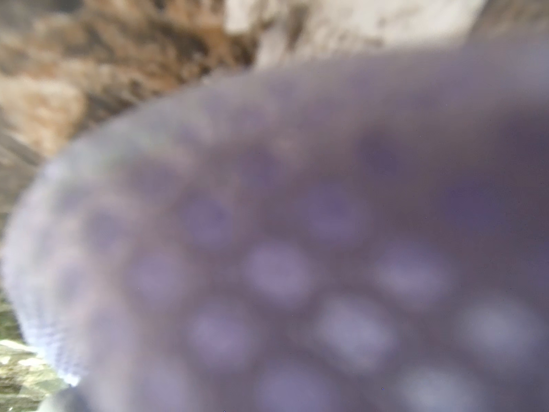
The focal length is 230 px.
Query: What's the z-distance of point column 235, row 385 from the camera? In cm, please.
Result: 3.9
Query: Depth estimate for point column 234, row 364, please. In cm, please.
Result: 4.1
Query: What's the z-distance of point column 229, row 345 from the camera? In cm, please.
Result: 4.1
Query: Depth reading at point column 226, row 390? In cm, please.
Result: 3.9
Query: What distance separates point column 235, row 385 from point column 229, row 345? In cm, please.
Result: 0.6
Query: How distant is point column 226, row 390 from point column 234, row 364? In cm, please.
Result: 0.4
